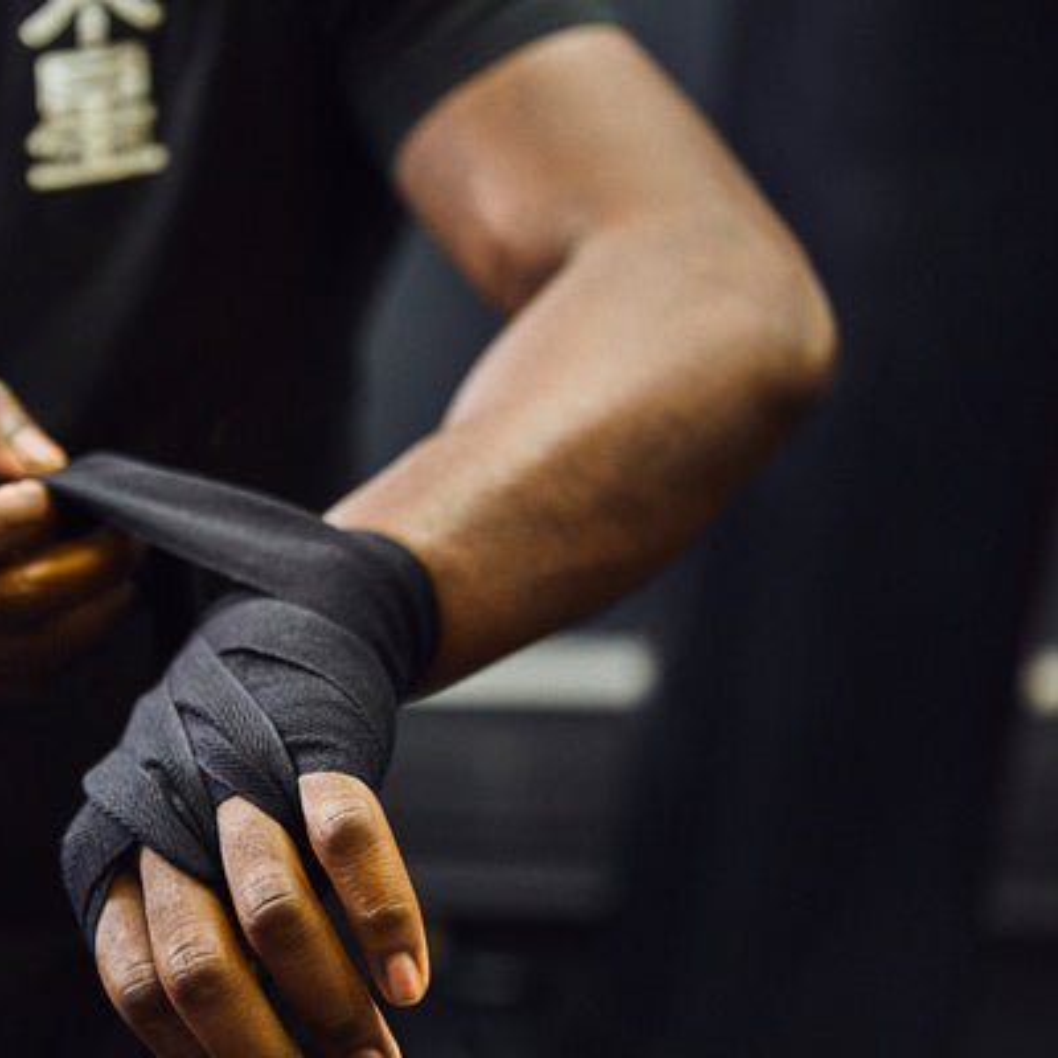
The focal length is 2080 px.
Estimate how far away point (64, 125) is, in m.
0.740
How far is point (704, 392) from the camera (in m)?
0.694
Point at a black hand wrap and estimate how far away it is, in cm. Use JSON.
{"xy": [247, 667], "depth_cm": 59.4}
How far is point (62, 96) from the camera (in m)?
0.737
